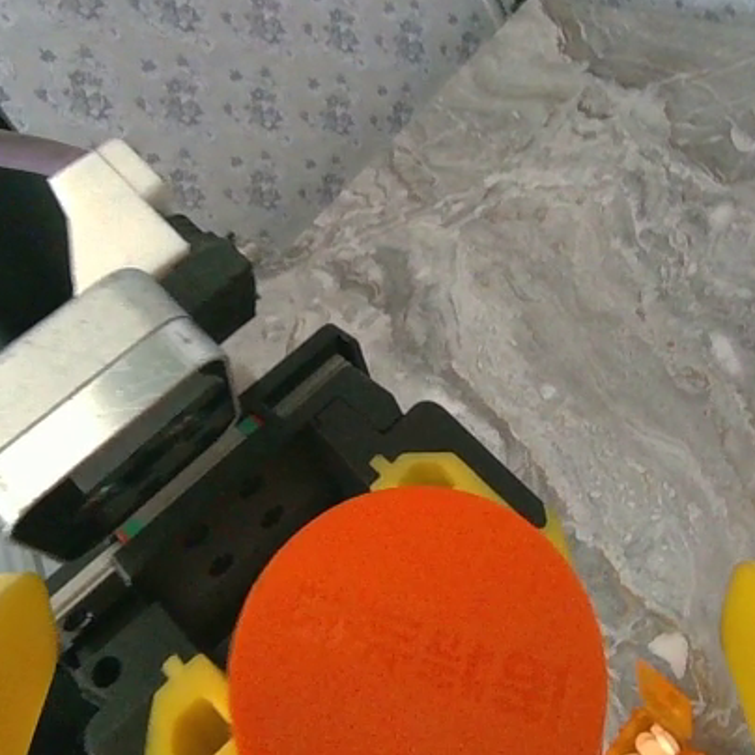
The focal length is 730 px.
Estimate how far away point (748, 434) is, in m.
0.415
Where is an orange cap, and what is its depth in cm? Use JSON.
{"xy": [417, 634], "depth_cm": 9.6}
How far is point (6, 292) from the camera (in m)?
0.186
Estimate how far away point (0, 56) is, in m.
0.616
